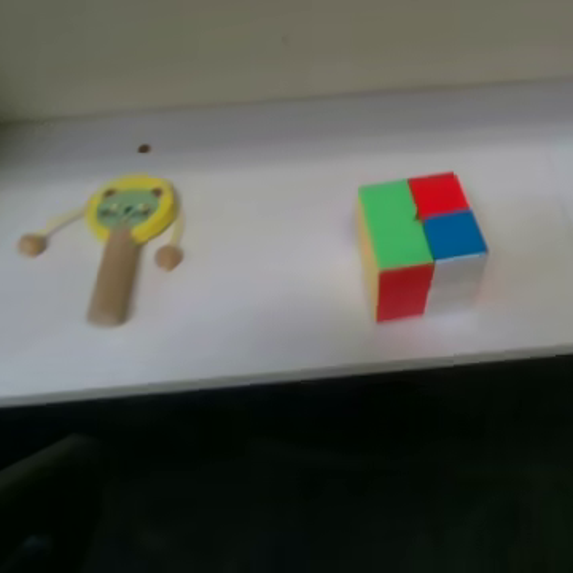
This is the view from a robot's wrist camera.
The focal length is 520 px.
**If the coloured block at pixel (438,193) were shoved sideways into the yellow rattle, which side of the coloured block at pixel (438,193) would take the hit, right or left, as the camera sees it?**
left

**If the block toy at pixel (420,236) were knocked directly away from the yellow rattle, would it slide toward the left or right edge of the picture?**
right

